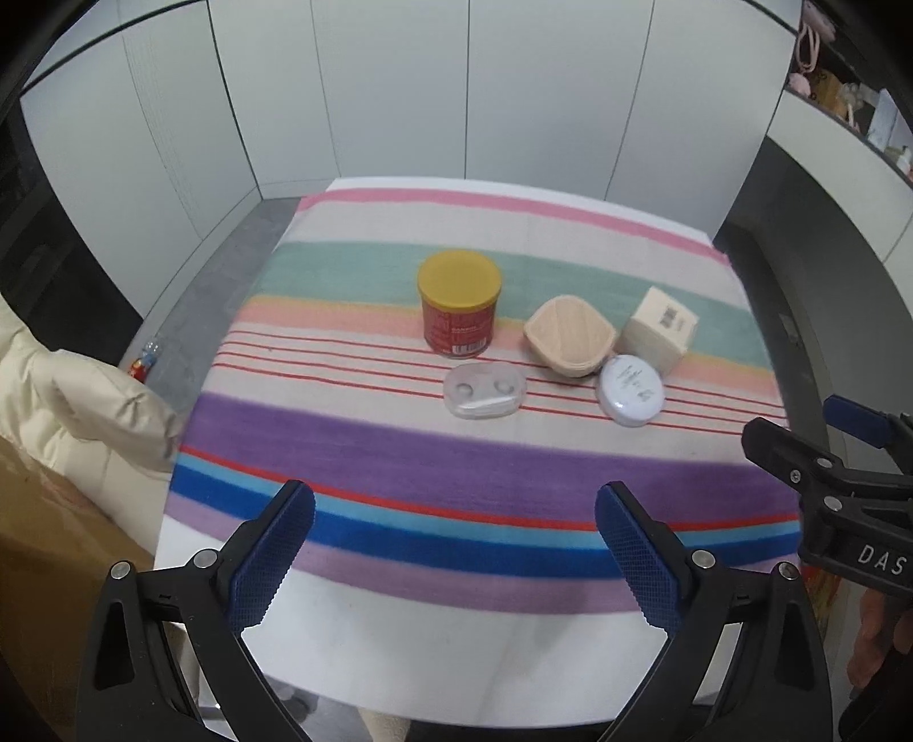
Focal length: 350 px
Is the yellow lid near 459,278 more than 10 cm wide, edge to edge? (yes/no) No.
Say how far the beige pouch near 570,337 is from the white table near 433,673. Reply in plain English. The real-world distance between the beige pouch near 570,337 and the white table near 433,673 is approximately 24.3 cm.
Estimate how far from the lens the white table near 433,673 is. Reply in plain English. The distance between the lens and the white table near 433,673 is 16.0 cm.
